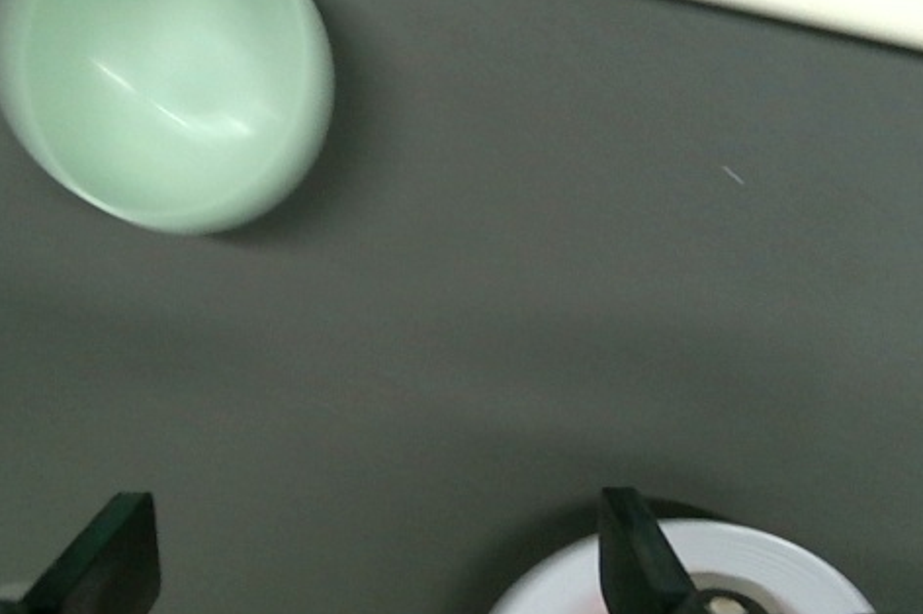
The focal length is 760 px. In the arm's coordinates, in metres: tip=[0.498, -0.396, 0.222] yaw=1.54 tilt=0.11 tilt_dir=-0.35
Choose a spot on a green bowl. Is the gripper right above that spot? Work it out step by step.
Green bowl: at (159, 53)
Spot straight below the gripper: (422, 292)
Error right in the picture ≈ -0.123 m
Error up in the picture ≈ 0.120 m
Picture right, in the arm's axes = (cos(yaw), sin(yaw)) = (cos(1.54), sin(1.54)) = (0.031, 1.000)
Picture up, in the arm's axes = (-sin(yaw), cos(yaw)) = (-1.000, 0.031)
Move = error right * picture right + error up * picture up = -0.123 * (0.031, 1.000) + 0.120 * (-1.000, 0.031) = (-0.124, -0.119) m
New position = tip + move = (0.498, -0.396) + (-0.124, -0.119) = (0.374, -0.515) m
Length of the move = sqrt((-0.124)^2 + (-0.119)^2) = 0.172 m
Lined up (within 0.02 m)? 0.172 >= 0.02, so no
